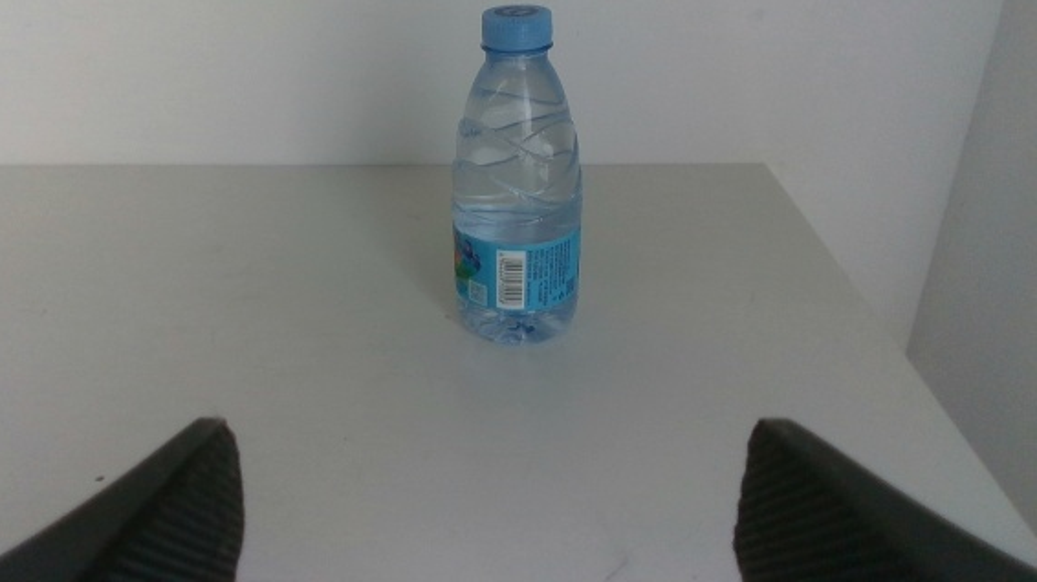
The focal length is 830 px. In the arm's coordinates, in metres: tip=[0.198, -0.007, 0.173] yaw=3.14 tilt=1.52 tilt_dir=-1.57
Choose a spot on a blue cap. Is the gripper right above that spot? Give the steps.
Blue cap: pixel (517, 24)
Going straight down, the gripper lands: below the image
Error right in the image ≈ 0.024 m
Error up in the image ≈ 0.263 m
Image right, in the arm's axes = (cos(yaw), sin(yaw)) = (cos(3.14), sin(3.14)) = (-1.000, 0.002)
Image up, in the arm's axes = (-sin(yaw), cos(yaw)) = (-0.002, -1.000)
Move = error right × image right + error up × image up = 0.024 × (-1.000, 0.002) + 0.263 × (-0.002, -1.000) = (-0.025, -0.263) m
Target = tip + move = (0.198, -0.007) + (-0.025, -0.263) = (0.173, -0.270) m
Distance to move = √((-0.025)² + (-0.263)²) = 0.264 m
Lined up (within 0.02 m)? 0.264 ≥ 0.02, so no
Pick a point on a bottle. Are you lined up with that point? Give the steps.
Bottle: pixel (517, 167)
Going straight down, the gripper lands: below the image
Error right in the image ≈ 0.023 m
Error up in the image ≈ 0.257 m
Image right, in the arm's axes = (cos(yaw), sin(yaw)) = (cos(3.14), sin(3.14)) = (-1.000, 0.002)
Image up, in the arm's axes = (-sin(yaw), cos(yaw)) = (-0.002, -1.000)
Move = error right × image right + error up × image up = 0.023 × (-1.000, 0.002) + 0.257 × (-0.002, -1.000) = (-0.024, -0.257) m
Target = tip + move = (0.198, -0.007) + (-0.024, -0.257) = (0.174, -0.264) m
Distance to move = √((-0.024)² + (-0.257)²) = 0.258 m
Lined up (within 0.02 m)? 0.258 ≥ 0.02, so no
